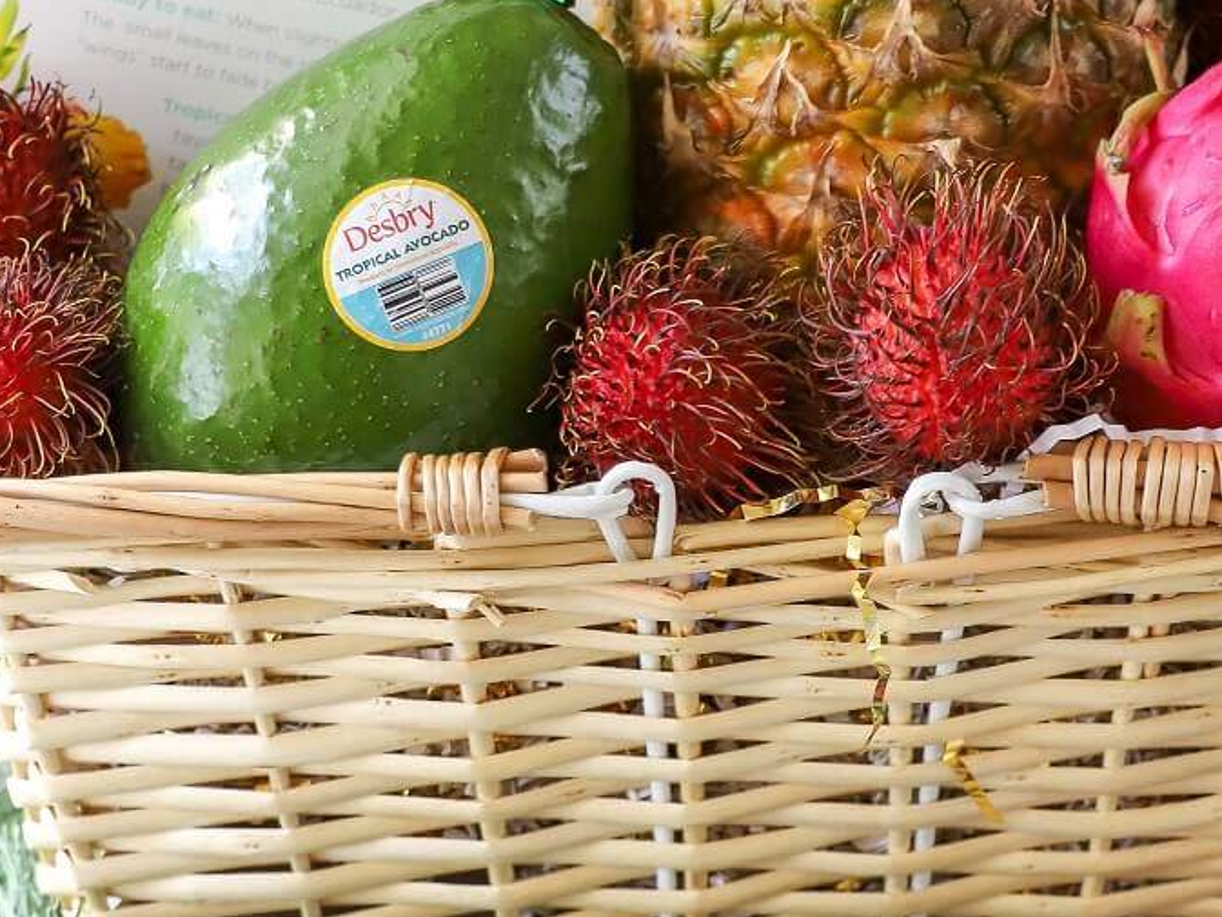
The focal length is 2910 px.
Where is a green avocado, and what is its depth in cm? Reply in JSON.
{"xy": [382, 246], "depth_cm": 56.7}
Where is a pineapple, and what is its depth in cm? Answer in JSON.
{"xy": [877, 4], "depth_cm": 59.5}
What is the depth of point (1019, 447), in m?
0.556
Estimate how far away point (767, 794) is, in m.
0.593
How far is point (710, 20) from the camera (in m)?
0.609
